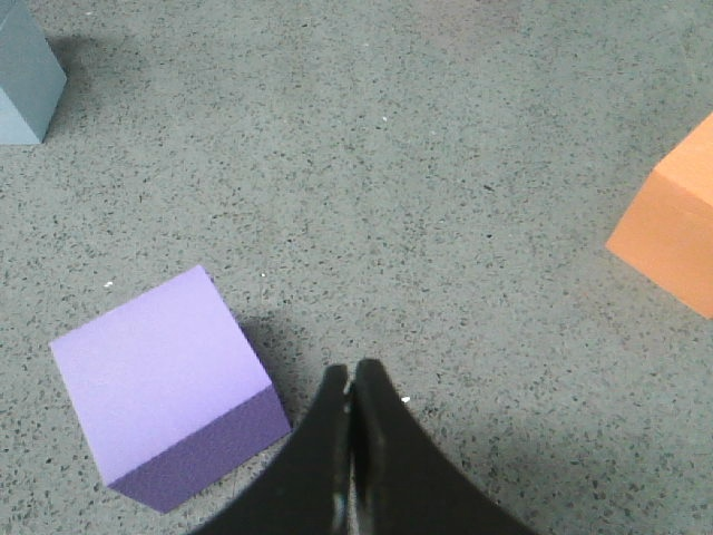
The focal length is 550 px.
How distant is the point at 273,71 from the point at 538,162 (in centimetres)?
18.3

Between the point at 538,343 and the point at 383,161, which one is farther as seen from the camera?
the point at 383,161

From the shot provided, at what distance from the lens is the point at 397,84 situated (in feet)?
1.191

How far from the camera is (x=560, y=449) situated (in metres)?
0.237

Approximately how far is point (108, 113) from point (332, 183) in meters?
0.155

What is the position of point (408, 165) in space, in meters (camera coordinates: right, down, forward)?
(0.033, -0.053, 0.324)

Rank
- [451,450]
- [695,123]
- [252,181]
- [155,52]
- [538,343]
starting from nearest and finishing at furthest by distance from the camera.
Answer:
1. [451,450]
2. [538,343]
3. [252,181]
4. [695,123]
5. [155,52]

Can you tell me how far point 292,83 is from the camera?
36.5 cm

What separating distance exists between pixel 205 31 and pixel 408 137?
0.573 feet

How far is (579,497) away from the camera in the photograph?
227mm

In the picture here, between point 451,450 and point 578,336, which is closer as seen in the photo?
point 451,450

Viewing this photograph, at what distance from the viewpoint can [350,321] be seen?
27.1cm

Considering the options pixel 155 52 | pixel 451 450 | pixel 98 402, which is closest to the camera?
pixel 98 402

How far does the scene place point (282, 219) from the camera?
11.99 inches

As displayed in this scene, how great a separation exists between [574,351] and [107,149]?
28.5 centimetres

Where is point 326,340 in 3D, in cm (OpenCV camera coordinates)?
(-1.3, 4.2, 26.5)

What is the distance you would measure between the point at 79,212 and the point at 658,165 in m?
0.295

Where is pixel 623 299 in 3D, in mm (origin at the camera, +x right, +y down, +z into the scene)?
(135, 22, 275)

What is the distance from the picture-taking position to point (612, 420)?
243 millimetres

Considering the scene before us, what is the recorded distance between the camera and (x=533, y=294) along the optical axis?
27.7 cm

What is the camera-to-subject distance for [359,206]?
30.9 centimetres

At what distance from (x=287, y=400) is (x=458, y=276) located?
10.6 cm

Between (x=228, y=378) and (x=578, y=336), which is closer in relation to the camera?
(x=228, y=378)
